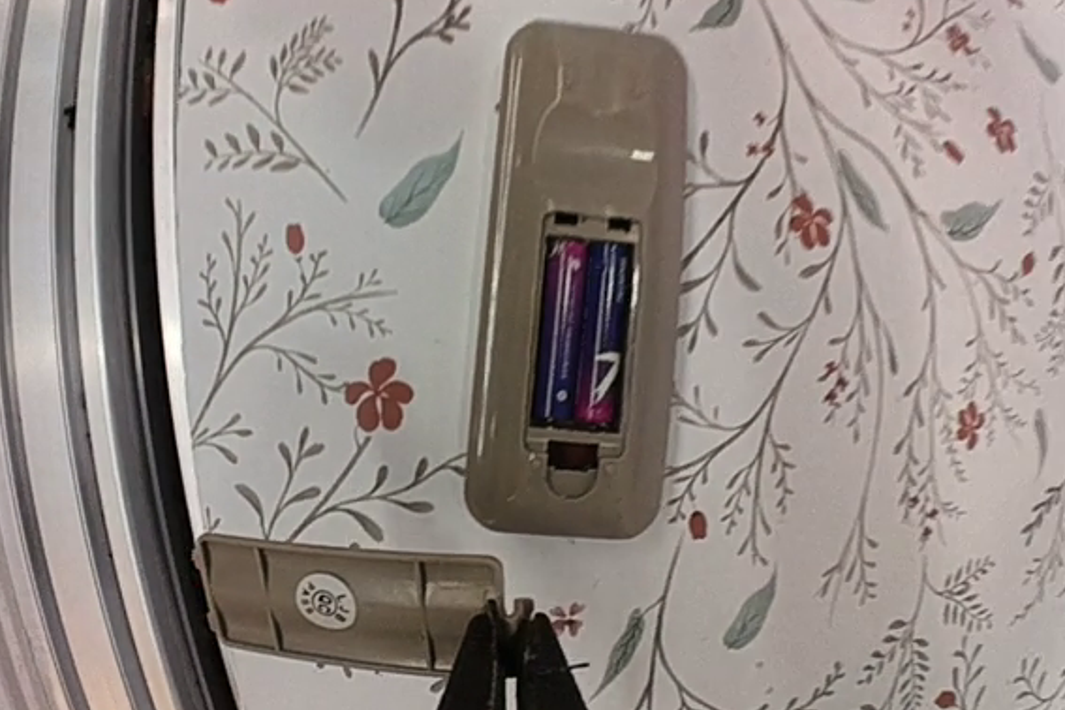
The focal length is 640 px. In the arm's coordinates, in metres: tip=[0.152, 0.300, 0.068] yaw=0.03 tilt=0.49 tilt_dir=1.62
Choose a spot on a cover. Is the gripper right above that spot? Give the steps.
Cover: at (350, 601)
Going straight down, the gripper lands at: (511, 539)
Offset right in the image ≈ -0.027 m
Offset up in the image ≈ 0.004 m
Image right, in the arm's axes = (cos(yaw), sin(yaw)) = (cos(0.03), sin(0.03)) = (1.000, 0.030)
Image up, in the arm's axes = (-sin(yaw), cos(yaw)) = (-0.030, 1.000)
Move = offset right × image right + offset up × image up = -0.027 × (1.000, 0.030) + 0.004 × (-0.030, 1.000) = (-0.027, 0.003) m
Goal = tip + move = (0.152, 0.300) + (-0.027, 0.003) = (0.125, 0.303) m
Length of the move = √((-0.027)² + 0.003²) = 0.027 m
Lined up (within 0.02 m)? 0.027 ≥ 0.02, so no
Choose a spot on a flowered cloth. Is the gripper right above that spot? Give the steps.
Flowered cloth: at (876, 429)
Going straight down, the gripper lands at: (511, 539)
Offset right in the image ≈ 0.111 m
Offset up in the image ≈ 0.018 m
Image right, in the arm's axes = (cos(yaw), sin(yaw)) = (cos(0.03), sin(0.03)) = (1.000, 0.030)
Image up, in the arm's axes = (-sin(yaw), cos(yaw)) = (-0.030, 1.000)
Move = offset right × image right + offset up × image up = 0.111 × (1.000, 0.030) + 0.018 × (-0.030, 1.000) = (0.110, 0.021) m
Goal = tip + move = (0.152, 0.300) + (0.110, 0.021) = (0.262, 0.321) m
Length of the move = √(0.110² + 0.021²) = 0.112 m
Lined up (within 0.02 m)? 0.112 ≥ 0.02, so no
